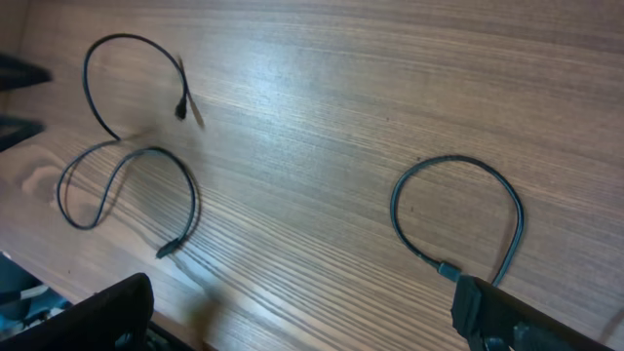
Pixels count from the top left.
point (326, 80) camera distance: 400 millimetres
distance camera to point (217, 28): 463 millimetres
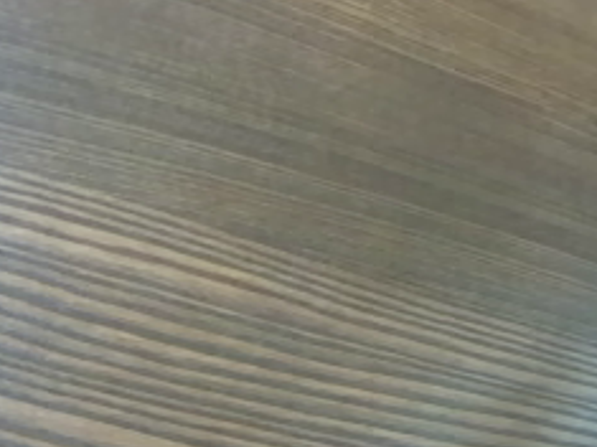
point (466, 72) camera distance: 442 millimetres
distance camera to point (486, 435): 394 millimetres
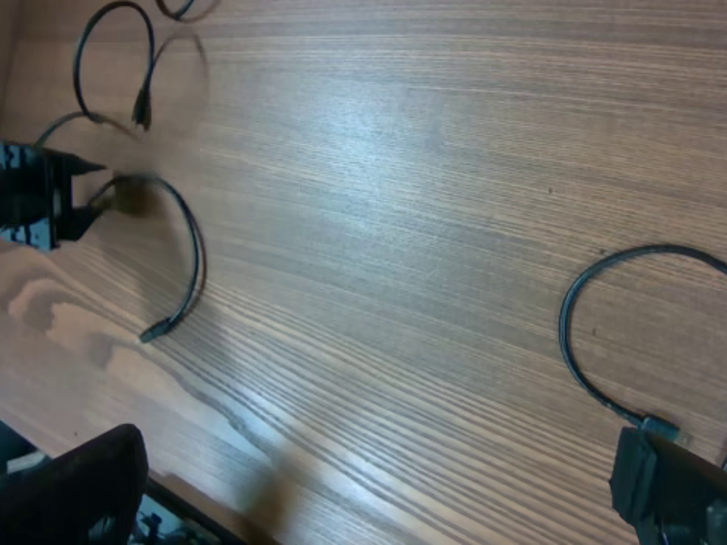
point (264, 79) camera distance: 491 millimetres
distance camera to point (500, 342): 373 millimetres
